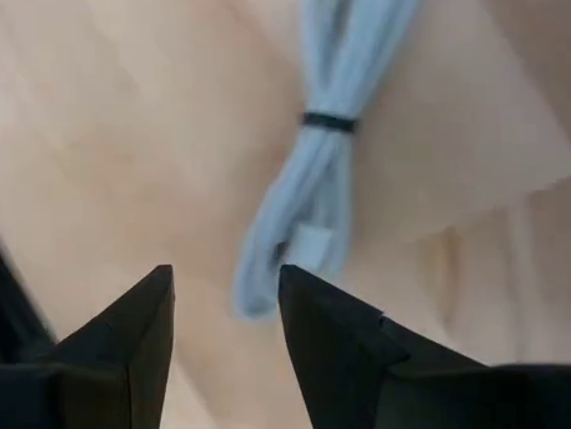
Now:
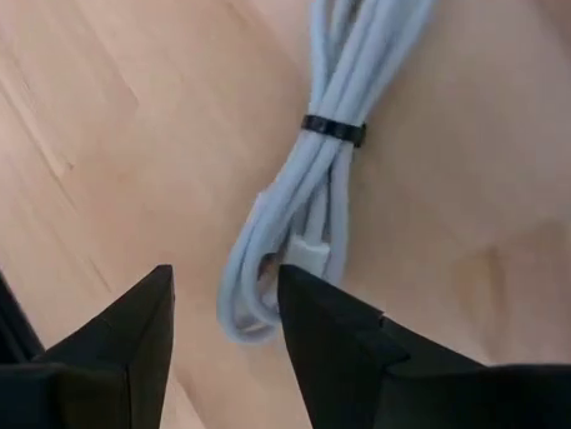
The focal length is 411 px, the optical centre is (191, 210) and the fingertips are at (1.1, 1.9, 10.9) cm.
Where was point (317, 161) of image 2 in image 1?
[321, 155]
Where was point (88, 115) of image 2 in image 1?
[88, 97]
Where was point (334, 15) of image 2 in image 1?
[322, 15]
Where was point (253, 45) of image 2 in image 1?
[248, 41]
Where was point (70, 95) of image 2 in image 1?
[70, 77]
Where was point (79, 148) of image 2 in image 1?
[78, 126]
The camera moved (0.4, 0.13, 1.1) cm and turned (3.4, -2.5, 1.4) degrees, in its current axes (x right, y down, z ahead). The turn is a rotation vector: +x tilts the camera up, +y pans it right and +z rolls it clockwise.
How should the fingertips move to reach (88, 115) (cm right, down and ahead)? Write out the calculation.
Same point in image 1: (88, 97)
Lens distortion: small
Without the rotation = (88, 97) rotated by (-3.4, 2.5, -1.4) degrees = (106, 126)
Disparity in x = 106 − 88 = 18 px
Pixels from centre = 106 − 191 = -85 px
Depth = (focal length × move right − pixels from centre × move ahead) / disparity = (411 × 0.4 − (-85) × 1.1) / 18 = (164.4 − (-93.5)) / 18 = 257.9 / 18 = 14.3 cm
Right of the camera = (x − centre x) × depth / focal length = (88 − 191) × 14.3 / 411 = -3.6 cm
Down from the camera = (y − centre y) × depth / focal length = (115 − 210) × 14.3 / 411 = -3.3 cm
From the fingertips = (right, down, depth) − fingertips = (-3.6, -3.3, 14.3) − (1.1, 1.9, 10.9) = (-4.7, -5.2, 3.4) cm
Between the fingers? no
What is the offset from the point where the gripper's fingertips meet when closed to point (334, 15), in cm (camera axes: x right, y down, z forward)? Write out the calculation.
Same point in image 1: (322, 15)
Lens distortion: small
Without the rotation = (322, 15) rotated by (-3.4, 2.5, -1.4) degrees = (334, 38)
Disparity in y = 38 − 15 = 23 px
Pixels from centre = 38 − 210 = -172 px
Depth = (focal length × move down − pixels from centre × move ahead) / disparity = (411 × 0.13 − (-172) × 1.1) / 23 = (53.43 − (-189.2)) / 23 = 242.63 / 23 = 10.5 cm
Right of the camera = (x − centre x) × depth / focal length = (334 − 191) × 10.5 / 411 = 3.7 cm
Down from the camera = (y − centre y) × depth / focal length = (15 − 210) × 10.5 / 411 = -5.0 cm
From the fingertips = (right, down, depth) − fingertips = (3.7, -5.0, 10.5) − (1.1, 1.9, 10.9) = (2.6, -6.9, -0.4) cm
Between the fingers? no
